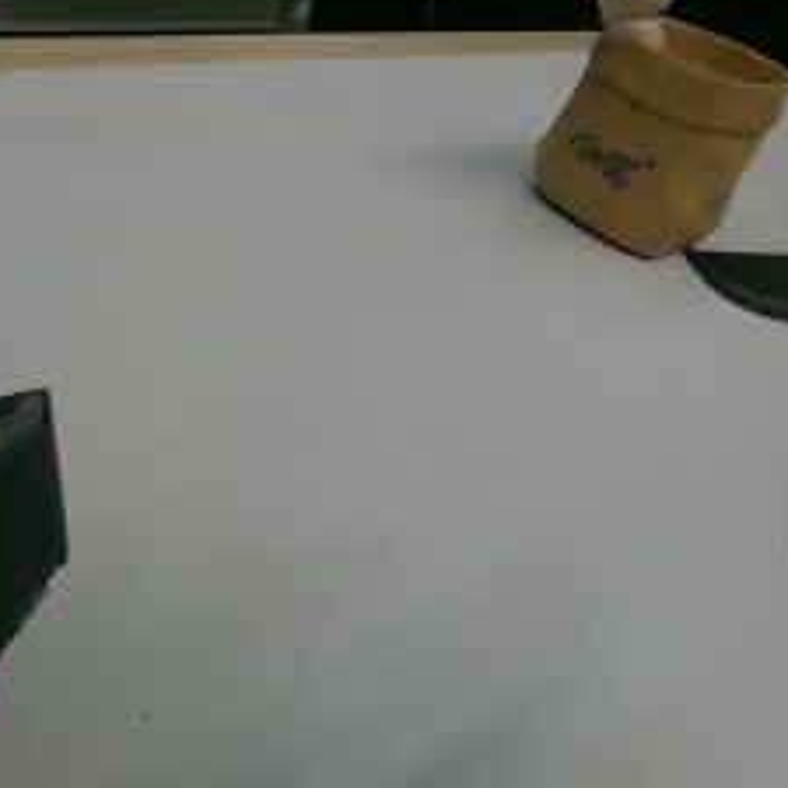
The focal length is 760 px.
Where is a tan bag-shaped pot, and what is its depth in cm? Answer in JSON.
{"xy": [670, 113], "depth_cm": 28.5}
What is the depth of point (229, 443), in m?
0.195
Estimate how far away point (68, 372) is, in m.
0.202
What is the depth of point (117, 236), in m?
0.255
